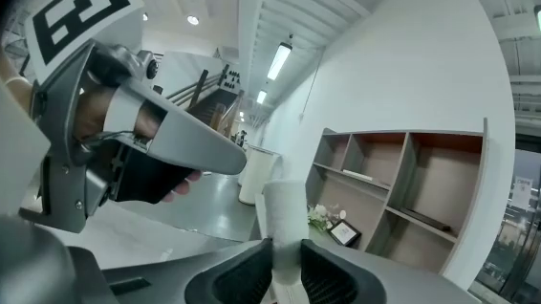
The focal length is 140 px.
* **the white roll at x=285, y=196 width across:** 0.033 m
